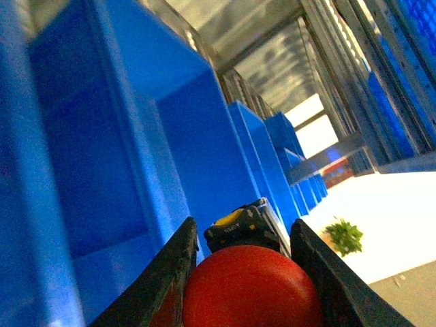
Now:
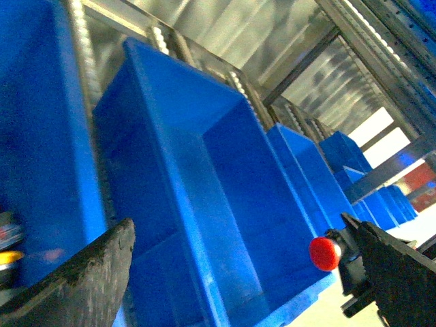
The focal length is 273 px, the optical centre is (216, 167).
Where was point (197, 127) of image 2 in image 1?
[153, 91]
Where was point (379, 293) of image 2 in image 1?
on the gripper
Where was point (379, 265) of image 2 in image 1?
on the gripper
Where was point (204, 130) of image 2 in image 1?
[160, 96]
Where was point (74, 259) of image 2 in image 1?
on the gripper
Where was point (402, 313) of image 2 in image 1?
on the gripper
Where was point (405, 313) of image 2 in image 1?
on the gripper
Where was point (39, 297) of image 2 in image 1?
on the gripper
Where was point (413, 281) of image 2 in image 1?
on the gripper
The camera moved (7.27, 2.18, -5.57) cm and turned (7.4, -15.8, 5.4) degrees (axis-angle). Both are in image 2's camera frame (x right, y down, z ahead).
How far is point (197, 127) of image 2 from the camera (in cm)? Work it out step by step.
In image 1: (153, 91)
Lens distortion: small
With the camera's turn undone = (153, 91) rotated by (-7.4, 15.8, -5.4) degrees = (225, 132)
Disparity in x = 225 - 197 = 28 px
Pixels from centre = 225 - 216 = 9 px
Depth = (focal length * move right - pixels from centre * move ahead) / disparity = (273 * 7.27 - 9 * (-5.57)) / 28 = (1984.71 - (-50.13)) / 28 = 2034.84 / 28 = 72.7 cm
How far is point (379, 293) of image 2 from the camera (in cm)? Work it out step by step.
In image 1: it moves with the camera, so can't triangulate
Estimated depth ≈ 8.7 cm
